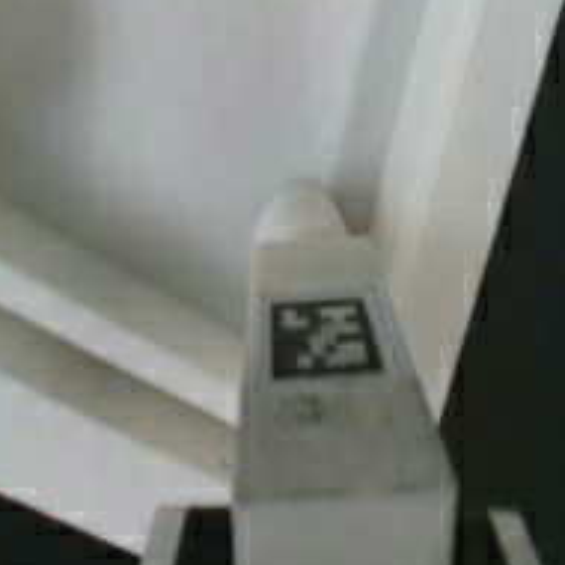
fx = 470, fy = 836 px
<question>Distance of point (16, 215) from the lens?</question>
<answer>~14.6 centimeters.</answer>
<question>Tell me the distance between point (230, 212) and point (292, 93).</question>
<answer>~2.9 centimeters.</answer>
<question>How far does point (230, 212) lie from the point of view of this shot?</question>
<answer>~15.4 centimeters.</answer>
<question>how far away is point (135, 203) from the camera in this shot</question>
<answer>~15.1 centimeters.</answer>
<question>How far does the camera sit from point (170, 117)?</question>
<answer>~14.7 centimeters.</answer>
